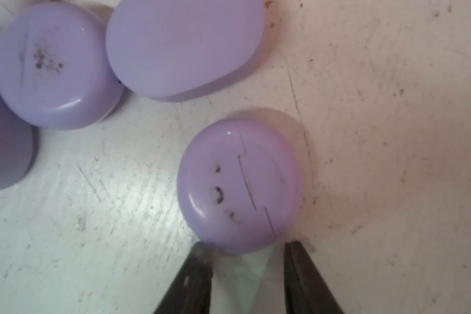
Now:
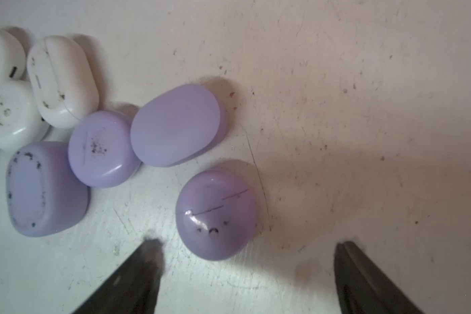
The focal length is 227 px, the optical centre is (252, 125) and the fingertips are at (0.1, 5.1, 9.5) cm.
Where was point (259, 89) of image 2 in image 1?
[311, 0]
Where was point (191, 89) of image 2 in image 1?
out of view
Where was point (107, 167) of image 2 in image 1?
[63, 95]
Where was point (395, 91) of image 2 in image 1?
out of view
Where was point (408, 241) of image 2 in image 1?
out of view
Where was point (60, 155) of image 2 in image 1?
out of view
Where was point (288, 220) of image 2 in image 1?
[341, 191]
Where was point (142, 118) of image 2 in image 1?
[127, 12]
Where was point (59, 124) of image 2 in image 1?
out of view
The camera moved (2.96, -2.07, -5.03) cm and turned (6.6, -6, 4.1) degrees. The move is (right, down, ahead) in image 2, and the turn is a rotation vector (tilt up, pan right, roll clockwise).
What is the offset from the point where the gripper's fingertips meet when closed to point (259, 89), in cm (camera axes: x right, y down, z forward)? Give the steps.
Same point in image 1: (311, 0)
Lens distortion: small
With the camera's turn undone = (311, 0) rotated by (-6.6, 6, -4.1) degrees = (325, 24)
Shift in x = 325 − 259 = 66 px
Pixels from centre = 325 − 252 = 73 px
Depth = (focal length × move right − pixels from centre × move ahead) / shift = (227 × 2.96 − 73 × (-5.03)) / 66 = (671.92 − (-367.19)) / 66 = 1039.11 / 66 = 15.7 cm
Right of the camera = (x − centre x) × depth / focal length = (259 − 252) × 15.7 / 227 = 0.5 cm
Down from the camera = (y − centre y) × depth / focal length = (89 − 125) × 15.7 / 227 = -2.5 cm
From the fingertips = (right, down, depth) − fingertips = (0.5, -2.5, 15.7) − (0.1, 5.1, 9.5) = (0.4, -7.6, 6.2) cm
Between the fingers? no
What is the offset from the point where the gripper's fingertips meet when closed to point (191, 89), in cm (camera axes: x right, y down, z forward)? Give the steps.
Same point in image 1: out of view, so can't triangulate
Depth ≈ 13.6 cm
Right of the camera ≈ -3.6 cm
Down from the camera ≈ -2.0 cm
From the fingertips = (right, down, depth) − fingertips = (-3.6, -2.0, 13.6) − (0.1, 5.1, 9.5) = (-3.7, -7.1, 4.1) cm
Between the fingers? no
